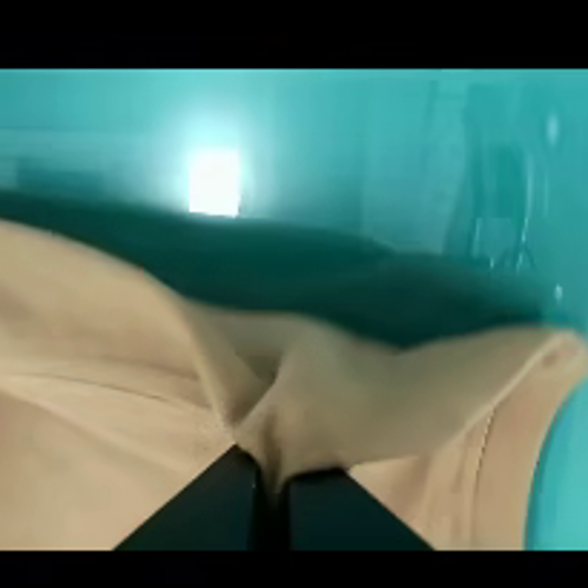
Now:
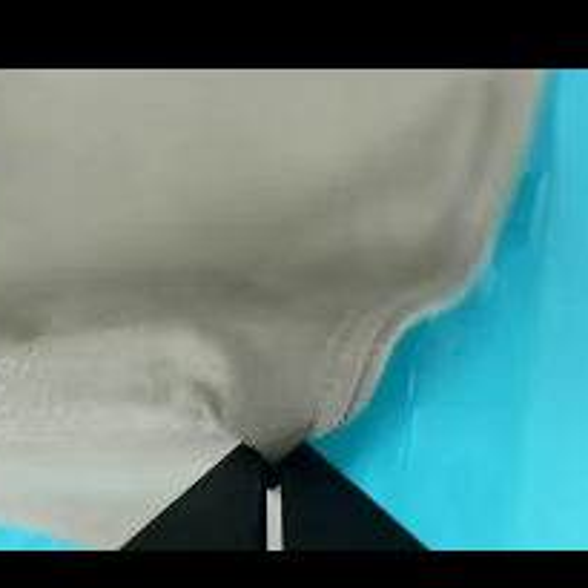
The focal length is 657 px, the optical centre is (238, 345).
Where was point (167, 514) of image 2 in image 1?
on the gripper
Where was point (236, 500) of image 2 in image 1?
on the gripper
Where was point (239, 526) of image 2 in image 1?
on the gripper
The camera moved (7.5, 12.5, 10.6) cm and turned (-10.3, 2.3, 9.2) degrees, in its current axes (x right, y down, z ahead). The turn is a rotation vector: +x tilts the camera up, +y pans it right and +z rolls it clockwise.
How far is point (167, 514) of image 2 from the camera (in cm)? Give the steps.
Match in image 1: it moves with the camera, so can't triangulate
Depth by eye ≈ 11.6 cm
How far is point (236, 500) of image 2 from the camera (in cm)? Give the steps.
Match in image 1: it moves with the camera, so can't triangulate
Depth by eye ≈ 12.3 cm
